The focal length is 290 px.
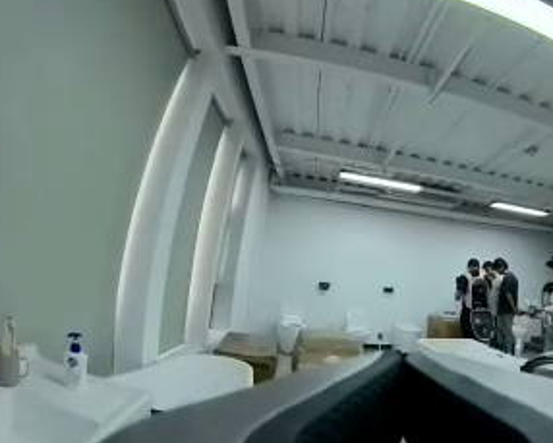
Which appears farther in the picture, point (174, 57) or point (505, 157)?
point (505, 157)

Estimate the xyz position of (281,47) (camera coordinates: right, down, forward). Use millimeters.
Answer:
(-41, -1283, 2034)

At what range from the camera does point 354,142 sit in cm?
354.0

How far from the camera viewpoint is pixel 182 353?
2597 mm

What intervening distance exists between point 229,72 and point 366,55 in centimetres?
109.3

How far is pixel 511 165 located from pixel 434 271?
7.201 ft

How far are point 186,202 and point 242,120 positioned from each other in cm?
104.1

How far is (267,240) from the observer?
4.914m

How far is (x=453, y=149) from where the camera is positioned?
9.826 feet

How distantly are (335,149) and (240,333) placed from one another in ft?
7.987

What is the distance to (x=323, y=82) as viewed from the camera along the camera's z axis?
252.6 centimetres

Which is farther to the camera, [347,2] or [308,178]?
[308,178]

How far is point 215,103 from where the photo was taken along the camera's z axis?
2.713 metres

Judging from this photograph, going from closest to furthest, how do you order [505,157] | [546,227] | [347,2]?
[347,2] → [505,157] → [546,227]

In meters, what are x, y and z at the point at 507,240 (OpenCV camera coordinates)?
(3.860, 0.380, 3.847)

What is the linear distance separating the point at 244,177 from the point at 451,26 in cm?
297.6

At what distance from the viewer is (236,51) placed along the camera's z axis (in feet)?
6.874

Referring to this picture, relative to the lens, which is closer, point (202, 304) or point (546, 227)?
point (202, 304)

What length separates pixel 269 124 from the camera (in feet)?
10.676

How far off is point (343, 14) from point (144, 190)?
171.5cm

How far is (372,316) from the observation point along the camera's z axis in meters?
4.393

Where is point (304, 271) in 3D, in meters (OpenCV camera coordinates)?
(0.426, 0.811, 4.730)

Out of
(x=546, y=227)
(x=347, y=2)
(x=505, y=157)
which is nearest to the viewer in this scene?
(x=347, y=2)
